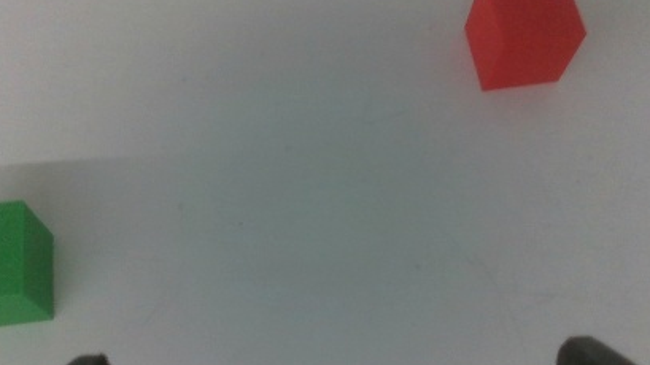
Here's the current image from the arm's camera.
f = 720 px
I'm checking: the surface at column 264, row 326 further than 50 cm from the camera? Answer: No
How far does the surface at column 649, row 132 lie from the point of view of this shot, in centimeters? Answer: That's 45.1 cm.
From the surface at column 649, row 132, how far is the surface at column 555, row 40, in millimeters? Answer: Around 91 mm, point to point.
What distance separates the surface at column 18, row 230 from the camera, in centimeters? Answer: Close to 35.2 cm.
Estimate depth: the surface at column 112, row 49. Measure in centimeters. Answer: Approximately 47.3 cm.
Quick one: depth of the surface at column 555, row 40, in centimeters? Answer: About 42.0 cm from the camera.
